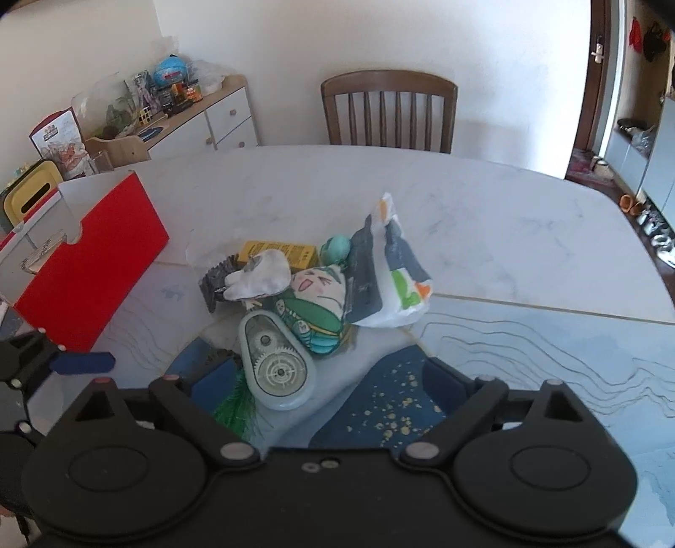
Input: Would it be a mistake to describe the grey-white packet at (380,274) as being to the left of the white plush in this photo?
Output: yes
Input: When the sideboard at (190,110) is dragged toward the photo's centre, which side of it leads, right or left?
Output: right
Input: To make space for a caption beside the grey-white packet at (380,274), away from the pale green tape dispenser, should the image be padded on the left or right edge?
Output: right
